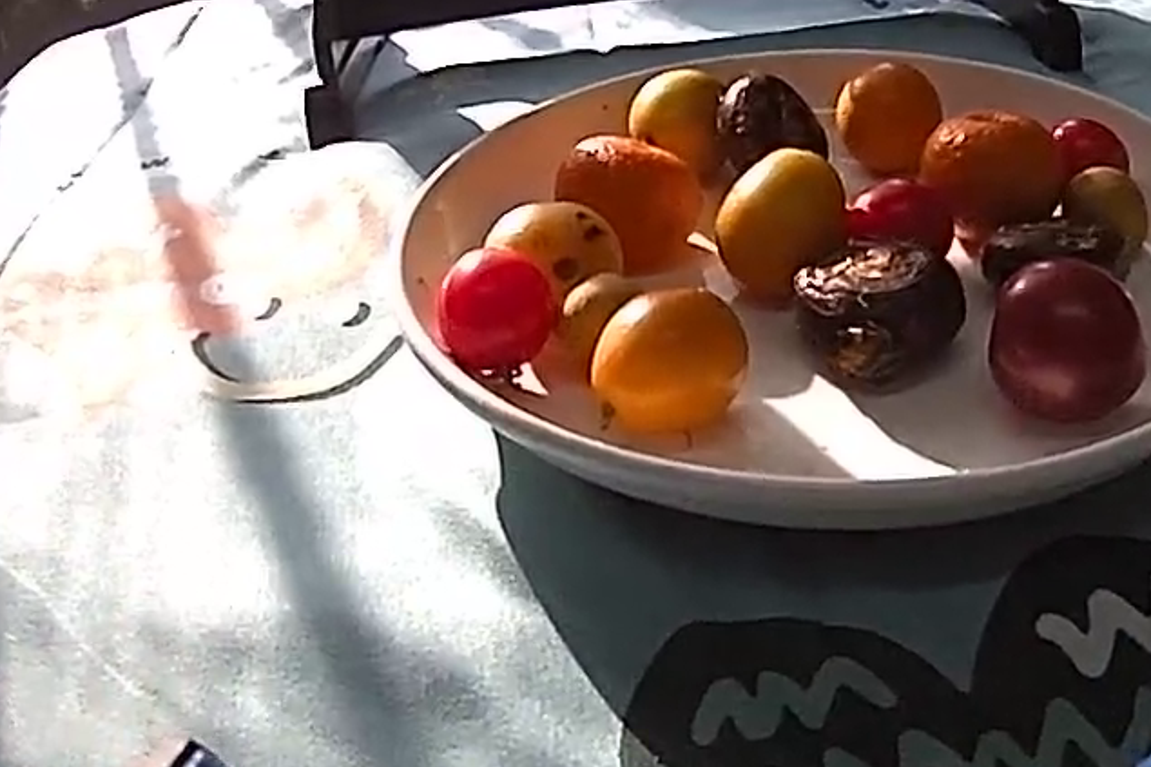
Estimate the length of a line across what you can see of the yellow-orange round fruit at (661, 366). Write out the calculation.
Actual span ≈ 3.7 cm
Edges: (586, 366), (747, 366)
Apparent span = 747 - 586 = 161 px
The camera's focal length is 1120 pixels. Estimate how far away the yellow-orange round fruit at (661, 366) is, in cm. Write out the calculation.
Distance = focal length × actual span / apparent span = 1120 × 3.7 / 161 = 25.7 cm
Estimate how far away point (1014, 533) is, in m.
0.246
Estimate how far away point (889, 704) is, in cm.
21.5
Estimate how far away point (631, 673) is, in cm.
22.4
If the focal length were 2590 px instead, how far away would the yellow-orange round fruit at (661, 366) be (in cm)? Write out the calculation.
Distance = focal length × actual span / apparent span = 2590 × 3.7 / 161 = 59.5 cm
